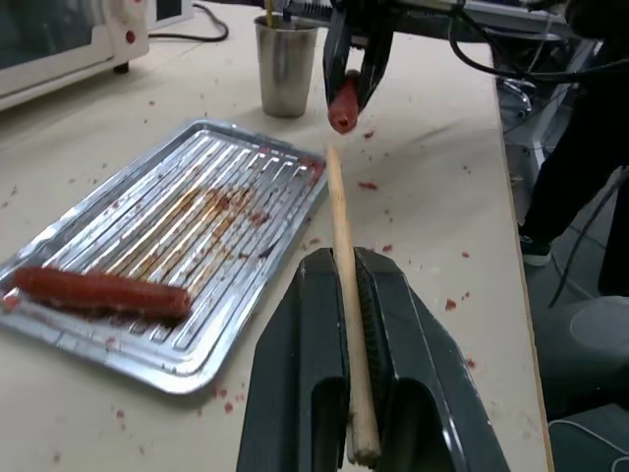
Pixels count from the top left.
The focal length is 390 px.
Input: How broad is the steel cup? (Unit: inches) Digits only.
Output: 2.0
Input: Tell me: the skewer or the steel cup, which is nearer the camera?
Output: skewer
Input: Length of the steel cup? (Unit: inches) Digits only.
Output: 3.4
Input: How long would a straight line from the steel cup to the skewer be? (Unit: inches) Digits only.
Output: 12.0
